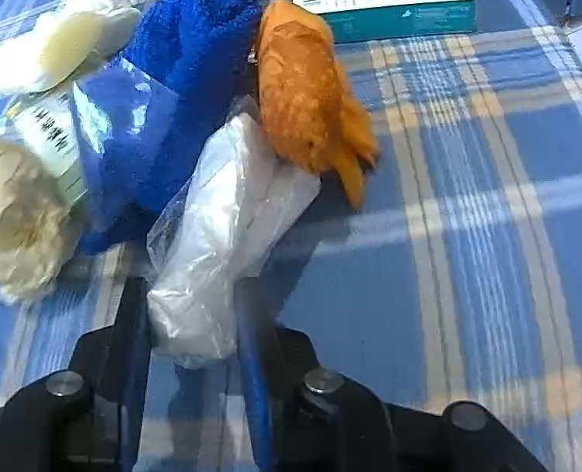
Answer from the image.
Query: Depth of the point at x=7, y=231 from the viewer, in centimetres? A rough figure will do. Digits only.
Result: 14
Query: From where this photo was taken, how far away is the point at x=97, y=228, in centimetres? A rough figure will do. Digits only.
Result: 15
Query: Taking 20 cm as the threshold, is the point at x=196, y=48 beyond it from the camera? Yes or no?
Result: no
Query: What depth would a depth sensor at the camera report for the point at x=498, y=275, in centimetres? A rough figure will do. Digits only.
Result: 15
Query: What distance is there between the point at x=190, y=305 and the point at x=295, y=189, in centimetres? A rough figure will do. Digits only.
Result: 4
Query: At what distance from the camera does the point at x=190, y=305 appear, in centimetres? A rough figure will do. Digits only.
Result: 11
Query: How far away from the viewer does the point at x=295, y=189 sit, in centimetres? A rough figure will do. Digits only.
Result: 13
